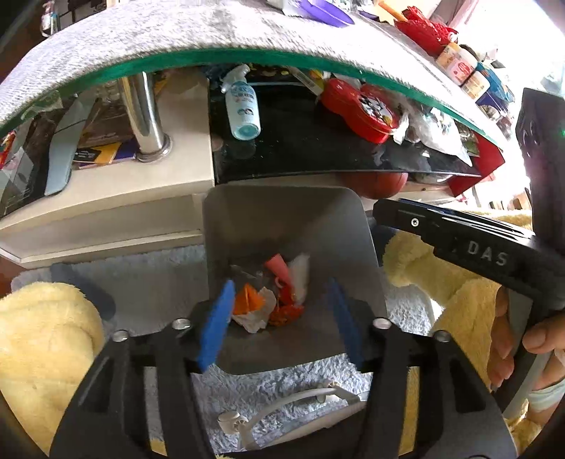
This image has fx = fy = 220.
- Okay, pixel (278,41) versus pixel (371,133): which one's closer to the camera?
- pixel (278,41)
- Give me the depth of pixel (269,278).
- about 20.9 cm
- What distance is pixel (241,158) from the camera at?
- about 27.0 cm
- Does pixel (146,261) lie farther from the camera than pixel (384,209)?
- yes
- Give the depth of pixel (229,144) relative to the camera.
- about 27.2 cm
